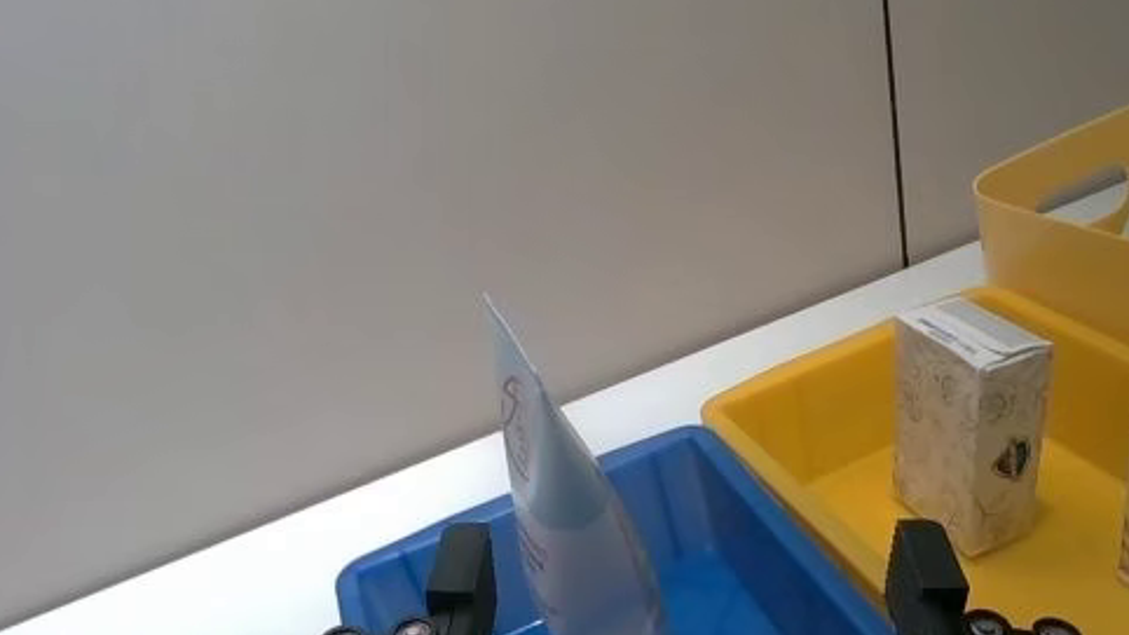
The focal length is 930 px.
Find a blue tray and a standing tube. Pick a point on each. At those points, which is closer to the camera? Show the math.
Blue tray: at (743, 556), depth ≈ 40.8 cm
Standing tube: at (572, 561), depth ≈ 32.0 cm
Depths: 32.0 < 40.8
Closer: standing tube
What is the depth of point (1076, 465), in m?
0.45
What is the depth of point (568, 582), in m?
0.33
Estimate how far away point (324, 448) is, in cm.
54.1
